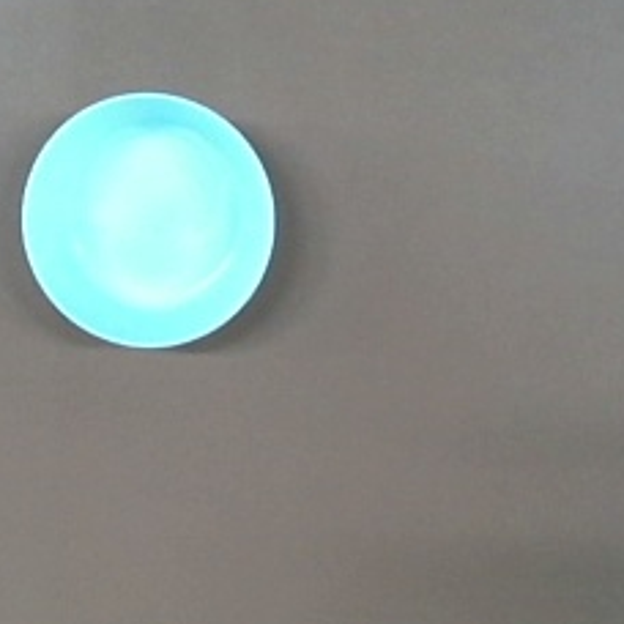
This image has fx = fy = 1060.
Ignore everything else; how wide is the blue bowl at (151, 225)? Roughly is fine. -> 0.12 m
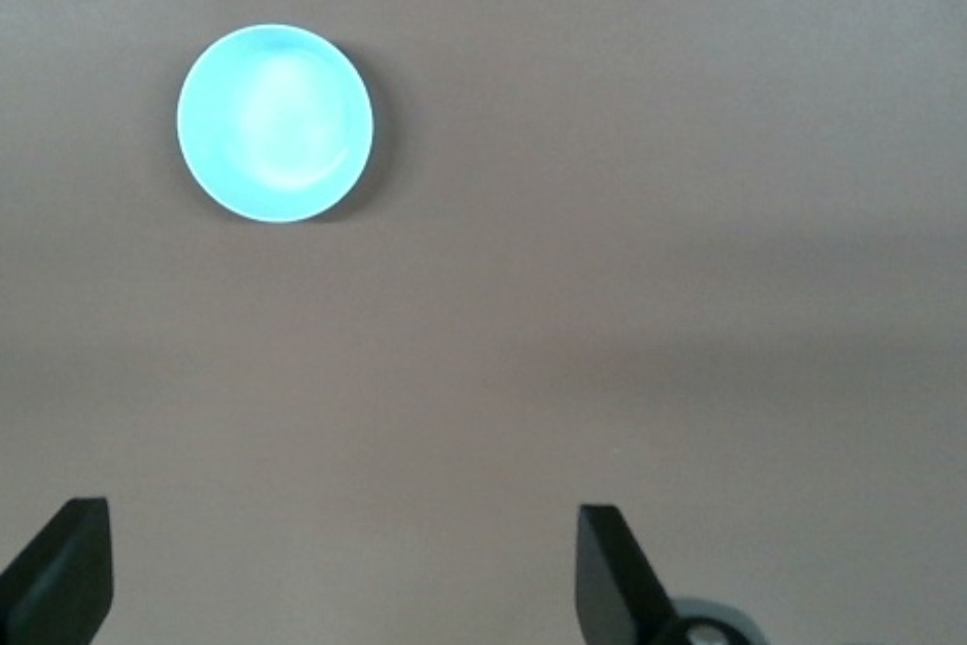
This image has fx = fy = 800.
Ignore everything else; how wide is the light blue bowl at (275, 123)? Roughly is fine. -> 0.12 m
